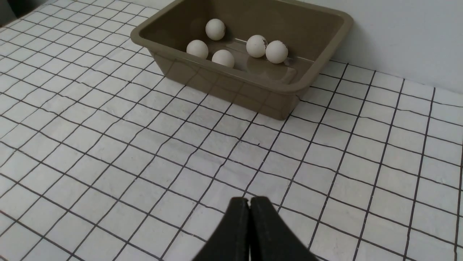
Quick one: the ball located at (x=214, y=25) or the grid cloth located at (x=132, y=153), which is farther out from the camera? the ball
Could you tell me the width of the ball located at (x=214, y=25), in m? 0.04m
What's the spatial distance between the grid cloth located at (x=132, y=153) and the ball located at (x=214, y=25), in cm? 31cm
